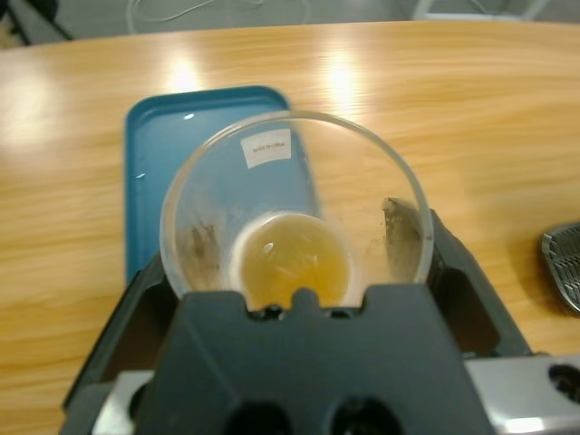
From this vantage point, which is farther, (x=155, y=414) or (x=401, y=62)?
(x=401, y=62)

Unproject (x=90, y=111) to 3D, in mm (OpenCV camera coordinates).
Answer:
(-217, -131, 280)

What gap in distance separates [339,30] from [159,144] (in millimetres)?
272

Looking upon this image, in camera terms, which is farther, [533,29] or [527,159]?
[533,29]

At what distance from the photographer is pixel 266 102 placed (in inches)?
11.65

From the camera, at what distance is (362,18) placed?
1.47 m

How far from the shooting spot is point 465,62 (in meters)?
0.34

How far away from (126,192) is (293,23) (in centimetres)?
161.4

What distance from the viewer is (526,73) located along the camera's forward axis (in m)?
0.34

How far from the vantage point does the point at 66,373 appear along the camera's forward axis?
196 mm

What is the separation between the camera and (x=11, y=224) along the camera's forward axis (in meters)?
0.23

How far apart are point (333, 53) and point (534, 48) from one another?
293mm

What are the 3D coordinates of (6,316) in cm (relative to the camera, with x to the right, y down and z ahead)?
(-23.1, 6.5, 20.6)

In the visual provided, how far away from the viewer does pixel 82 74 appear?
29.7 centimetres

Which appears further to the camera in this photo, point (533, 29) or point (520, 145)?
point (533, 29)

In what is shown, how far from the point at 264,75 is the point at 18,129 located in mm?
264

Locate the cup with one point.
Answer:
(292, 213)

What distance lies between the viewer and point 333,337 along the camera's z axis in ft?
0.16
